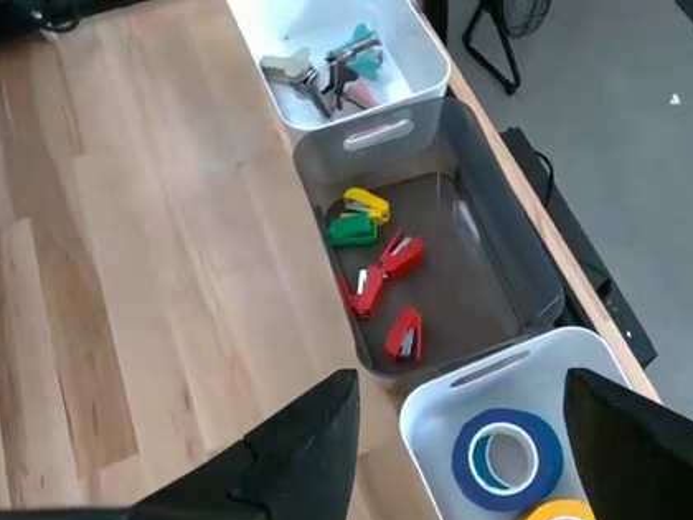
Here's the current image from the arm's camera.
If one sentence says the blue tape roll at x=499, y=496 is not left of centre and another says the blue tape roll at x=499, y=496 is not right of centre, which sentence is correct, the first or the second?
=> The first
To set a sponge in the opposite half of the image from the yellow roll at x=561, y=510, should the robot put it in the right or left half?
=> Left
